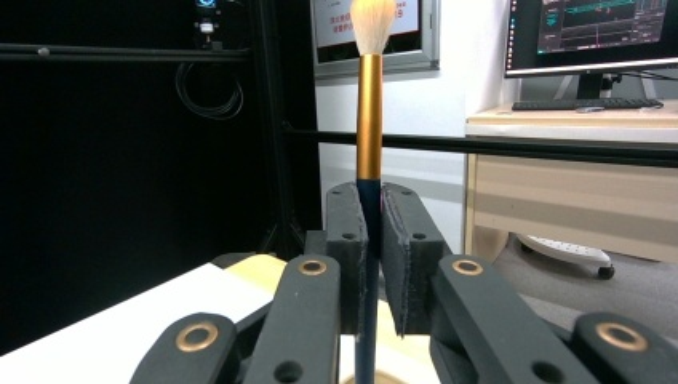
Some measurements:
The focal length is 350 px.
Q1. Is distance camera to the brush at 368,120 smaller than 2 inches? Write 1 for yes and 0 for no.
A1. 0

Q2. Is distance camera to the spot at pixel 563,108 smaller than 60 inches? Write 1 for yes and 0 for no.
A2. 1

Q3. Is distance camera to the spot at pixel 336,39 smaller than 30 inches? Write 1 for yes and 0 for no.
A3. 0

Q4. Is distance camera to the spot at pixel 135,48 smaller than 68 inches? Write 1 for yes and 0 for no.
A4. 1

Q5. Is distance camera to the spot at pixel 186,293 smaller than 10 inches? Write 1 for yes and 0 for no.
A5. 0

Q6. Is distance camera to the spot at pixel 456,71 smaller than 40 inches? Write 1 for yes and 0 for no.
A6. 0

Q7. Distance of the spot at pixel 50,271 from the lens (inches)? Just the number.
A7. 42

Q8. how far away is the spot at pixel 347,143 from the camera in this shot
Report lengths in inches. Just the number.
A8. 48

